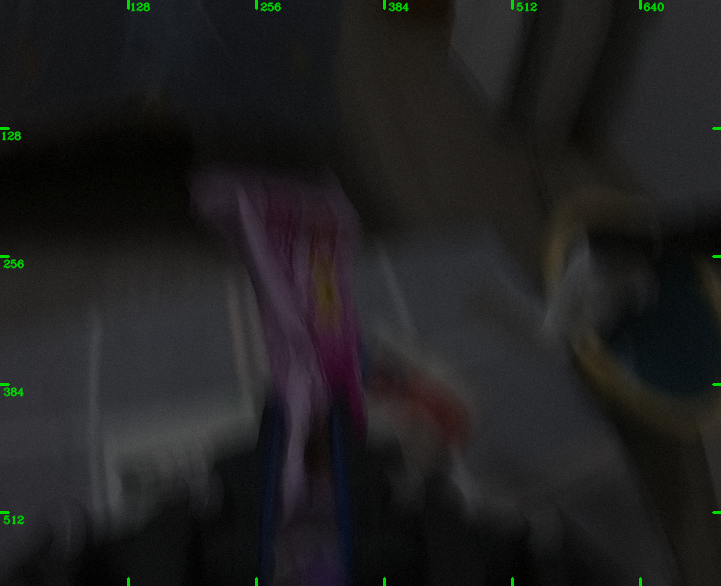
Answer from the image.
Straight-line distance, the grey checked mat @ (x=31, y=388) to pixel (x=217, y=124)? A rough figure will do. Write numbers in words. Eighteen inches
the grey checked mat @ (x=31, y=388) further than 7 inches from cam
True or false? True
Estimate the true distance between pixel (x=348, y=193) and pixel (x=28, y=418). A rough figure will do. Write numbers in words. Twenty-five inches
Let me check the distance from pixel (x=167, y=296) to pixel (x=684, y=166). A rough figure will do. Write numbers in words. Thirty-nine inches
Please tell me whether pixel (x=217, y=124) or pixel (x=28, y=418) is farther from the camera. Pixel (x=217, y=124)
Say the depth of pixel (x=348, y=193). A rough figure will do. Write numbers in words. Thirty-one inches
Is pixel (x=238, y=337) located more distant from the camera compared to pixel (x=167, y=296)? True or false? False
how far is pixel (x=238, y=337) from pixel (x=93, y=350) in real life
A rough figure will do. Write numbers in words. Five inches
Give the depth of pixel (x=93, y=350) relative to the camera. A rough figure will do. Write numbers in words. Twelve inches
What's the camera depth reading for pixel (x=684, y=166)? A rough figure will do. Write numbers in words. Twenty-eight inches
